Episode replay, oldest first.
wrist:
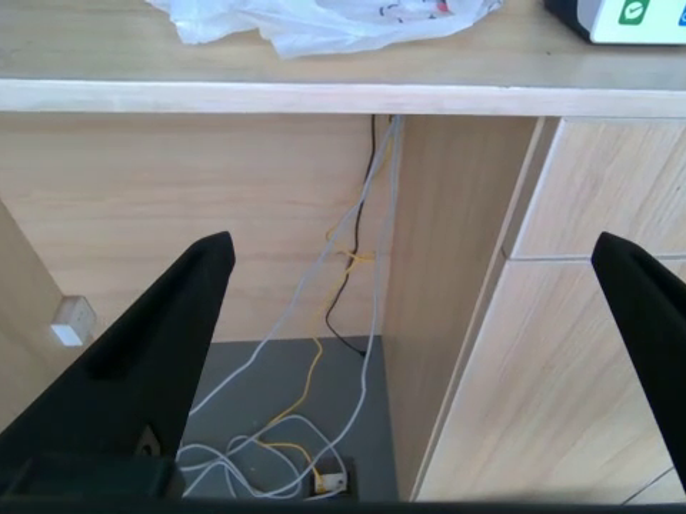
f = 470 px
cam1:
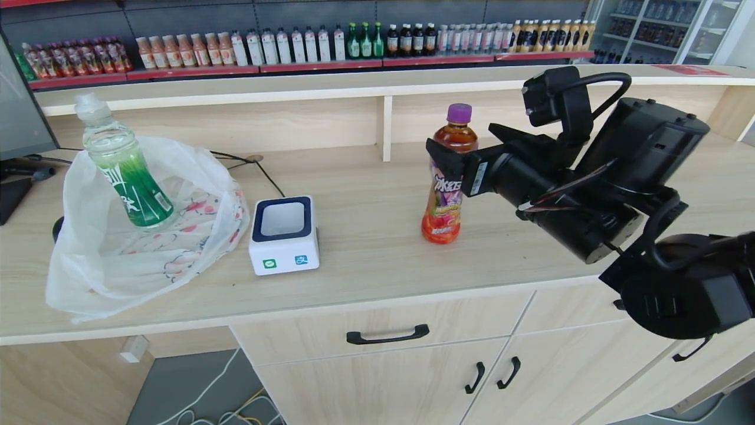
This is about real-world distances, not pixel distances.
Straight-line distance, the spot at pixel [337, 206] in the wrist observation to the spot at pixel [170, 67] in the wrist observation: 64.1 centimetres.
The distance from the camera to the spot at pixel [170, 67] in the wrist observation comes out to 28.2 centimetres.
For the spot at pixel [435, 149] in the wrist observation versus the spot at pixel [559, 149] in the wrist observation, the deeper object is the spot at pixel [435, 149] in the wrist observation.
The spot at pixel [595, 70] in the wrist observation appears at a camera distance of 29.2 centimetres.
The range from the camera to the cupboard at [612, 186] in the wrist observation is 34.3 centimetres.
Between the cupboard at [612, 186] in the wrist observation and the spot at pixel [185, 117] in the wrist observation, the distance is 65.8 centimetres.
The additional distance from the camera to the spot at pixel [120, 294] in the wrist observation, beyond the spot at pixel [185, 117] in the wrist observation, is 30.9 centimetres.
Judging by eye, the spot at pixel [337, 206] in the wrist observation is 91.6 centimetres from the camera.
